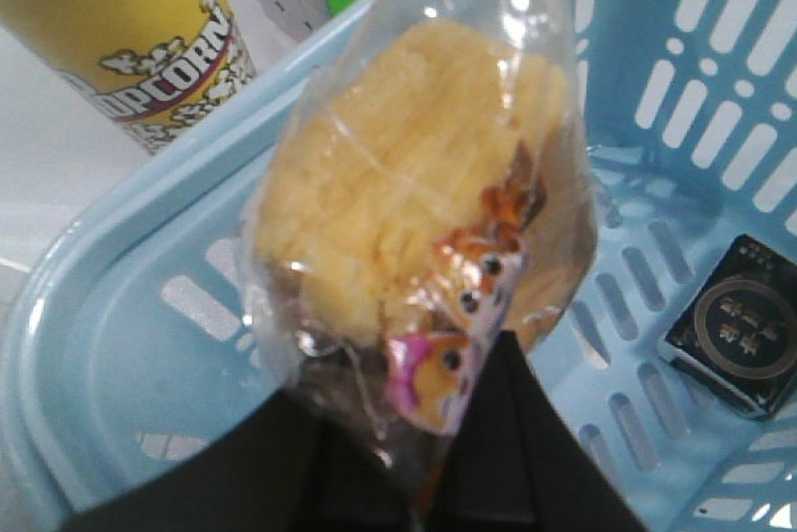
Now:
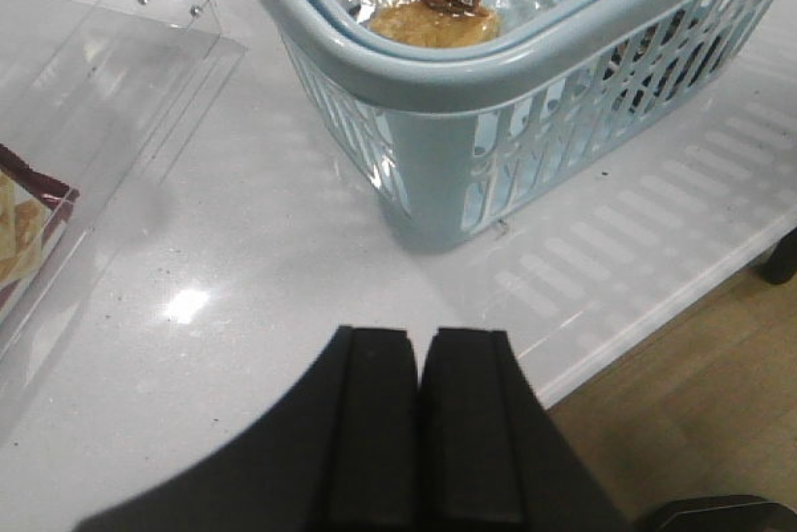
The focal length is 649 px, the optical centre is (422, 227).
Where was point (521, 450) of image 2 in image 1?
on the gripper
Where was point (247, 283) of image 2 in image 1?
out of view
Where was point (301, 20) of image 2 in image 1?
out of view
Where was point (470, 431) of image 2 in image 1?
on the gripper
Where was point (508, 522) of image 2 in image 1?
on the gripper
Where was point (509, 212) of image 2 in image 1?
out of view
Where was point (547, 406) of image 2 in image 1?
out of view
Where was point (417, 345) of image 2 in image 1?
out of view
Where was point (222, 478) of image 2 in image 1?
on the gripper
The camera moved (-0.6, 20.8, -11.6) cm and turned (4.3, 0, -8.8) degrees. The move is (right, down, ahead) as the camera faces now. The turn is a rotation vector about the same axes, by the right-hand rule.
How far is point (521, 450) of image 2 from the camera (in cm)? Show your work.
Same point in image 1: it moves with the camera, so can't triangulate
Depth by eye ~ 8.2 cm
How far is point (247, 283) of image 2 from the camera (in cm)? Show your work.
Same point in image 1: out of view, so can't triangulate
Depth by eye ~ 38.9 cm
